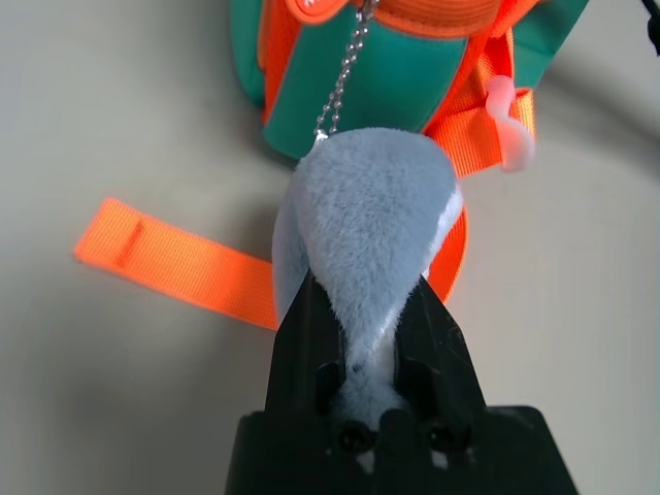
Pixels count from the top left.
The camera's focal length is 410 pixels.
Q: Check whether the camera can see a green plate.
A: no
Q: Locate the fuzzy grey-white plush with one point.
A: column 373, row 221
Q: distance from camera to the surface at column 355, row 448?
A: The surface at column 355, row 448 appears at a camera distance of 6.3 centimeters.
